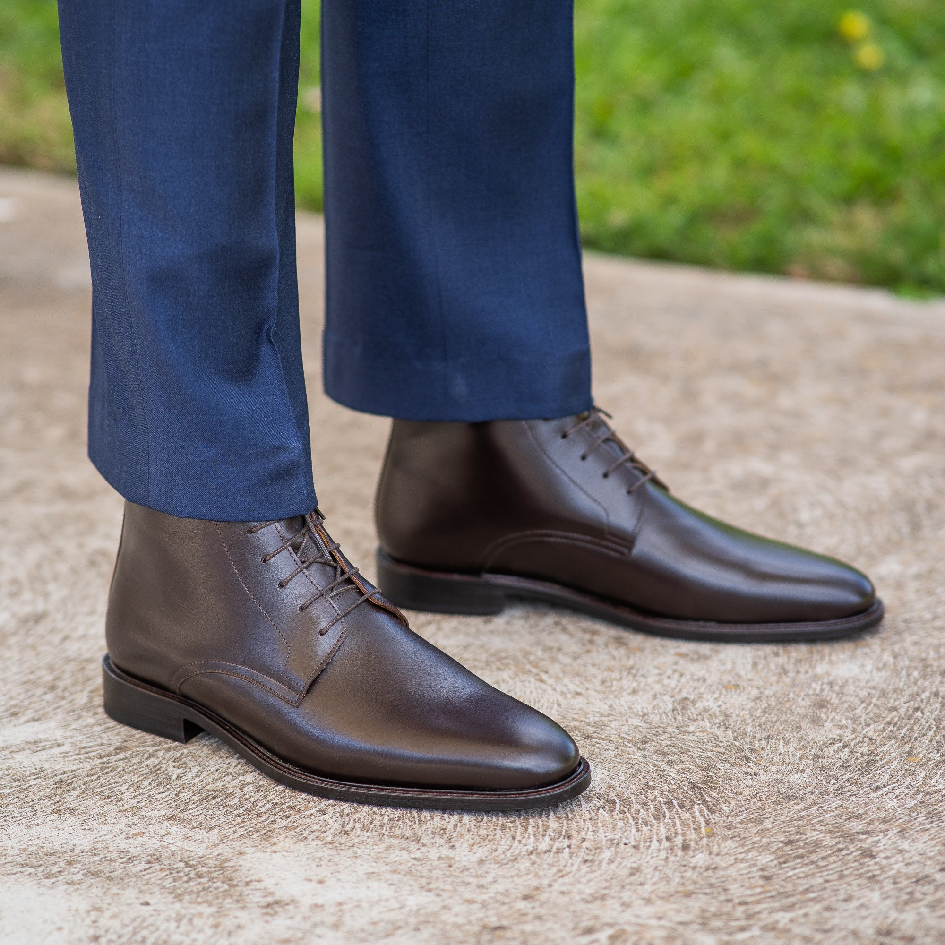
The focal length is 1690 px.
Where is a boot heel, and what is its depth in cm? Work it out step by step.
Position in the image: (435, 588)
Edges: (377, 575), (504, 605)
Size in the image = √((504 − 377)² + (605 − 575)²) = 130 px
Real size ≈ 7.5 cm
Distance = focal length × real size ÷ size in the image = 1690 × 7.5 ÷ 130 = 97.5 cm
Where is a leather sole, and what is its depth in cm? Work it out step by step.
Position in the image: (509, 586)
Edges: (377, 582), (880, 620)
Size in the image = √((880 − 377)² + (620 − 582)²) = 504 px
Real size ≈ 28.8 cm
Distance = focal length × real size ÷ size in the image = 1690 × 28.8 ÷ 504 = 96.6 cm
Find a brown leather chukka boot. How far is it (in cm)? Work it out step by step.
Position in the image: (588, 536)
Edges: (380, 484), (879, 612)
Size in the image = √((879 − 380)² + (612 − 484)²) = 515 px
Real size ≈ 28.7 cm
Distance = focal length × real size ÷ size in the image = 1690 × 28.7 ÷ 515 = 94.2 cm
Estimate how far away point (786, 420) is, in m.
1.26
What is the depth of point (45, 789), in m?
0.80
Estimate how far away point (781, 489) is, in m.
1.13
